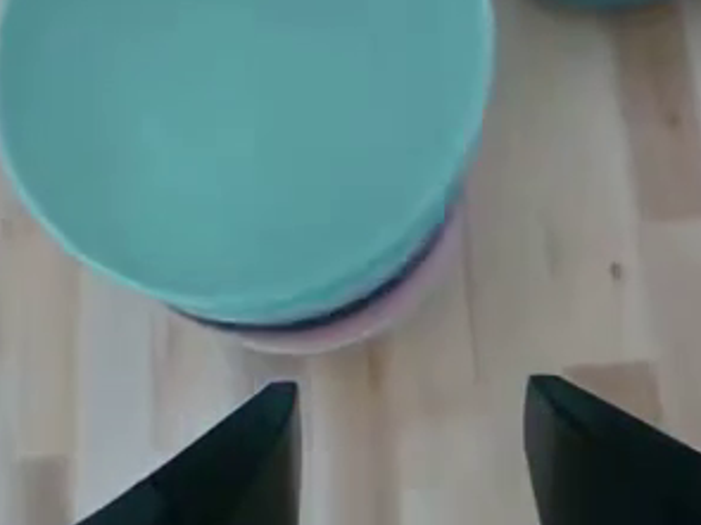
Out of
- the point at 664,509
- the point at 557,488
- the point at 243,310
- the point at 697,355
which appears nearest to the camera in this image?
the point at 664,509

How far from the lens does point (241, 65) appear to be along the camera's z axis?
25.7cm

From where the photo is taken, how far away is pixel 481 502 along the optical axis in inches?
15.14

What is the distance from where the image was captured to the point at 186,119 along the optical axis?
254 mm

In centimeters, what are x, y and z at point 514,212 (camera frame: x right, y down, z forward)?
(8.9, -2.7, 42.2)

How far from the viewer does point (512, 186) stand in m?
0.43

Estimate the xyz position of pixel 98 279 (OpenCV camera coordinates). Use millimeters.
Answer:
(-145, 10, 439)

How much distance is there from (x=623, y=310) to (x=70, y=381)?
0.991 ft

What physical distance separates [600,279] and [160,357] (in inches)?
9.48

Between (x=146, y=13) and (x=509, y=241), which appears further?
(x=509, y=241)

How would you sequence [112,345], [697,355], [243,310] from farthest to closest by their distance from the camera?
[112,345], [697,355], [243,310]

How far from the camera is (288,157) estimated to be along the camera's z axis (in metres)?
0.25

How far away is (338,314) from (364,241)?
5.8 centimetres

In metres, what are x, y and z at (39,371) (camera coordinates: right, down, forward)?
(-0.175, 0.062, 0.428)

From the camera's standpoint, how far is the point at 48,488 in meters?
0.41

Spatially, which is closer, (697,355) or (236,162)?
(236,162)

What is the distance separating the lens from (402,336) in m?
0.41

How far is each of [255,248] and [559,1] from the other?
29.9 cm

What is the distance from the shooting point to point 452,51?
23.6 cm

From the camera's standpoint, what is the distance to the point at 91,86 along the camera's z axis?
24.5 cm

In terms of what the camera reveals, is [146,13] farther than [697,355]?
No

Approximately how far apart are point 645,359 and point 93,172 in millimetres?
288

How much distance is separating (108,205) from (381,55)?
0.10m
